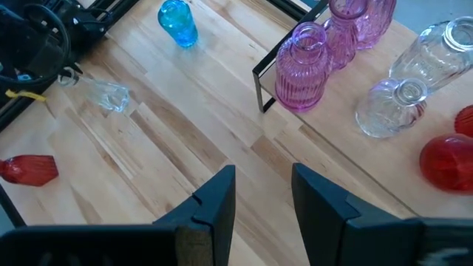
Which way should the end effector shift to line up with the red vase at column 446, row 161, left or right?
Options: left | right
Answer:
right
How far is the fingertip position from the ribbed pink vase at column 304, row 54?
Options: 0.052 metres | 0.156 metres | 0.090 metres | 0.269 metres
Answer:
0.156 metres
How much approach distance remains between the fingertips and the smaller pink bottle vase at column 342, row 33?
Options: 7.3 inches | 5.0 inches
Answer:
7.3 inches
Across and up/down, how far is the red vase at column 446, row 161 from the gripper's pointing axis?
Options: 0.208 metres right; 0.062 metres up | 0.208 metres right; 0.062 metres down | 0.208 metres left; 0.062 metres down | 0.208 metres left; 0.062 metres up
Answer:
0.208 metres right; 0.062 metres down
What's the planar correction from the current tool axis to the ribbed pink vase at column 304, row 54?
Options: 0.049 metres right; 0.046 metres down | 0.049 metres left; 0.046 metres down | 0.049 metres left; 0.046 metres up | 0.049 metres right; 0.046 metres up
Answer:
0.049 metres right; 0.046 metres up
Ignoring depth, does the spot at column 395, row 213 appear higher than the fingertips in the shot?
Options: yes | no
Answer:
no
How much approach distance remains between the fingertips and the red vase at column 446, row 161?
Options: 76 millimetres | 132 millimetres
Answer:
132 millimetres
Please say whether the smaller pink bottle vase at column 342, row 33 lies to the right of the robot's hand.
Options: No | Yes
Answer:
Yes
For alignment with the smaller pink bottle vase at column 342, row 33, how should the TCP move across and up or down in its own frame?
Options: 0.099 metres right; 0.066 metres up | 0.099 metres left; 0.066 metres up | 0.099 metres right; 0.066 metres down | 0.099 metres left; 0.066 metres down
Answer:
0.099 metres right; 0.066 metres up
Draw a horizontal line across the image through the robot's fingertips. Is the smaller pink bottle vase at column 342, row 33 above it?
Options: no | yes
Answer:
yes
